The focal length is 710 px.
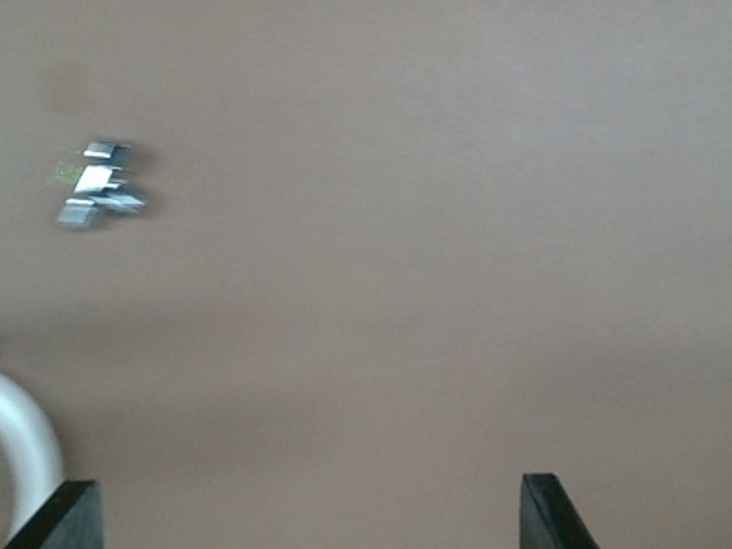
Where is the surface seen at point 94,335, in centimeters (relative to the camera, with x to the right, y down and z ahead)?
(-17.2, 3.8, 45.1)

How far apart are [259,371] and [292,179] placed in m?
0.126

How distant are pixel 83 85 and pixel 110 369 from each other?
0.180 meters

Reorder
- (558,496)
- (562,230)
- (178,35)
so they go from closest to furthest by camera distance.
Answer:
(558,496) < (178,35) < (562,230)

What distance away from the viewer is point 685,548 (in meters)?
0.511

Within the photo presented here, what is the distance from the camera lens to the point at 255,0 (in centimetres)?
43.6

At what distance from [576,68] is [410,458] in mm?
281

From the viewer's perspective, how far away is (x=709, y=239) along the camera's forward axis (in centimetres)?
48.6

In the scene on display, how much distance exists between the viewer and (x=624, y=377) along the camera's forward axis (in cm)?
49.2

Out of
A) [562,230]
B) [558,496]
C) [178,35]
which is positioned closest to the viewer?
[558,496]

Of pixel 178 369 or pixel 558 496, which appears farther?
pixel 178 369

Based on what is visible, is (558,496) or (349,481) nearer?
(558,496)

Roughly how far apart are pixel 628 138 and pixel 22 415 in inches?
16.84

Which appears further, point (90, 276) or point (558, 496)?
point (90, 276)

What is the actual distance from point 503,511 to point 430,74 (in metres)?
0.297

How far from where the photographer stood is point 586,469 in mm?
497

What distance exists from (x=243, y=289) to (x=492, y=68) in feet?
0.708

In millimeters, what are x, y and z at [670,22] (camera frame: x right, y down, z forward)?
(204, -169, 465)

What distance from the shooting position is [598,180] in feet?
1.552

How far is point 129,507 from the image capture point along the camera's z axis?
0.467 m

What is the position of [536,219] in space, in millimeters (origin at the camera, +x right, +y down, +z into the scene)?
(113, -37, 472)

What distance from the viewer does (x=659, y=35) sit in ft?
1.526

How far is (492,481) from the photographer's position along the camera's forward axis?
0.491m
